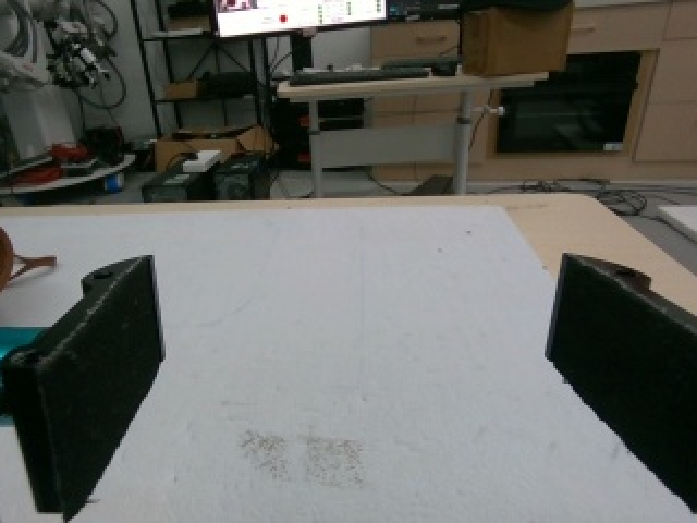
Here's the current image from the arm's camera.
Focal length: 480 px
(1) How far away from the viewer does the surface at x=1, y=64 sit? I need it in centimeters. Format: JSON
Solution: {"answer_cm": 227.3}
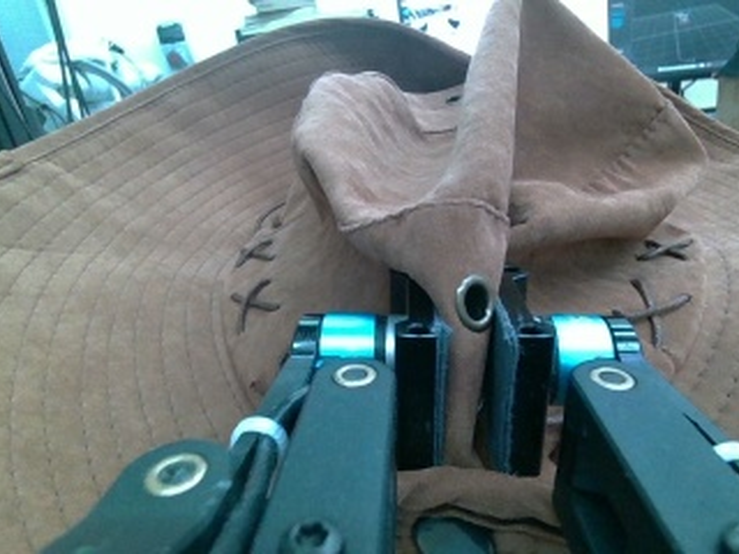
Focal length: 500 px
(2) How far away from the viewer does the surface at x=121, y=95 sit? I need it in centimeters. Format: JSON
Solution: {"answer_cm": 252.8}
